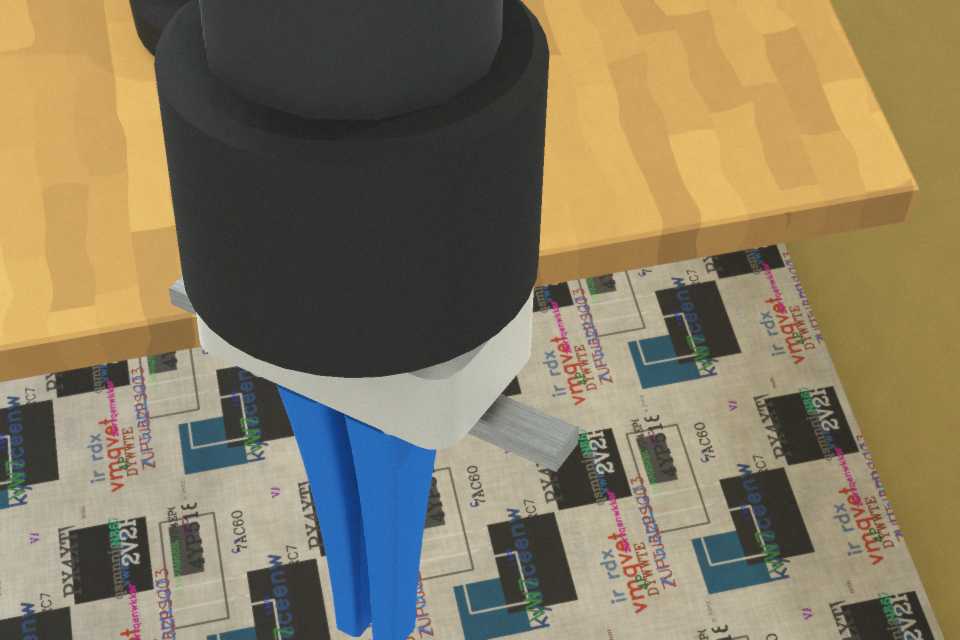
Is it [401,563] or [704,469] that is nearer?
[401,563]

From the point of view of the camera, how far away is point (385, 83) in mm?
288

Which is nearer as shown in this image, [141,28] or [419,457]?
[419,457]

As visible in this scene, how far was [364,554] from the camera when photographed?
16.28 inches

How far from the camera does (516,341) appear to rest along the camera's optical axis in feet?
1.15

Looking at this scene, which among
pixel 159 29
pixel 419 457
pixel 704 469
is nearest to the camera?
pixel 419 457

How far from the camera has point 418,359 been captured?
321 mm

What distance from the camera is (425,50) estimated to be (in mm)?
288

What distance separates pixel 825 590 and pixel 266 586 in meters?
0.58

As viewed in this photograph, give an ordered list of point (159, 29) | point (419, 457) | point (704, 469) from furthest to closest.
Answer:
1. point (704, 469)
2. point (159, 29)
3. point (419, 457)

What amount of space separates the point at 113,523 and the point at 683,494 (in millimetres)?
608

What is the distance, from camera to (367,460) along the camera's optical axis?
37.0 centimetres

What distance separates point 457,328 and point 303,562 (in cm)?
144.9

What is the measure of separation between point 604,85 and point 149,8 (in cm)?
24.5

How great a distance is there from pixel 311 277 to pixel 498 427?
0.07 meters

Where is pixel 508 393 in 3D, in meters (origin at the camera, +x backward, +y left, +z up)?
(-1.855, -0.032, -0.082)

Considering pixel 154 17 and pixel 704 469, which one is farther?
pixel 704 469

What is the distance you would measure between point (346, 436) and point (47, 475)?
1489mm

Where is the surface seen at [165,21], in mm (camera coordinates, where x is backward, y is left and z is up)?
(-873, 165, 157)

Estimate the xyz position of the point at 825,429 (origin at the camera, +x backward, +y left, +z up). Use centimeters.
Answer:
(-182.8, -38.0, -12.1)

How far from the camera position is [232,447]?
1.81 metres

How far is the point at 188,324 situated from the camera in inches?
32.05

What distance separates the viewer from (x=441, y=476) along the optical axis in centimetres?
179.5
